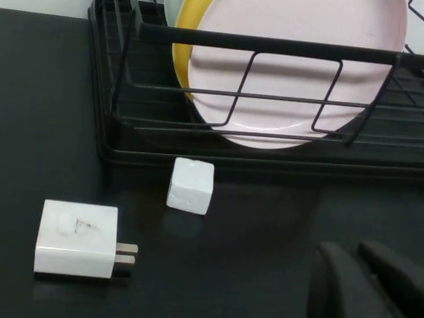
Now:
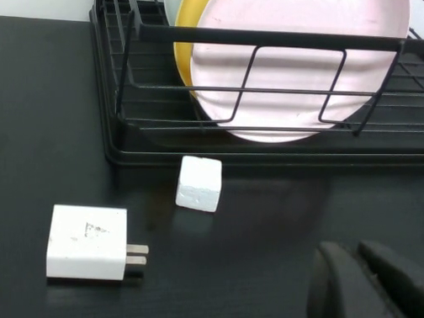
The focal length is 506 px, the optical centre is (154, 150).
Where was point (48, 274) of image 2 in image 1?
[36, 269]
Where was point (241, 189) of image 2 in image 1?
[232, 194]
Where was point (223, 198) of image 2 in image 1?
[213, 202]
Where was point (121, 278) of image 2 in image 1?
[109, 276]
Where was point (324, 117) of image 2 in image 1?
[317, 126]
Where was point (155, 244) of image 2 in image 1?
[144, 244]
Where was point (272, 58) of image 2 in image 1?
[270, 65]
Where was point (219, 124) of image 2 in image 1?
[213, 128]
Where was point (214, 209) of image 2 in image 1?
[204, 212]
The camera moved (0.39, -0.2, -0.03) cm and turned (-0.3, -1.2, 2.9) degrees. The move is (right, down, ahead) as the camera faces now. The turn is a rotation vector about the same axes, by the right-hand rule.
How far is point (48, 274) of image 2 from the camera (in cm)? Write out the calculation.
Match in image 1: (36, 269)
Lens distortion: small
Corrected for the turn = (36, 269) rotated by (0.3, 1.2, -2.9) degrees = (53, 271)
Shift in x = 53 - 48 = 5 px, too small to triangulate
Depth ≈ 34.8 cm
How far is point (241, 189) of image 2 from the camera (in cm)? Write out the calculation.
Match in image 1: (232, 194)
Lens distortion: small
Corrected for the turn = (232, 194) rotated by (0.3, 1.2, -2.9) degrees = (245, 187)
Shift in x = 245 - 241 = 4 px, too small to triangulate
Depth ≈ 45.1 cm
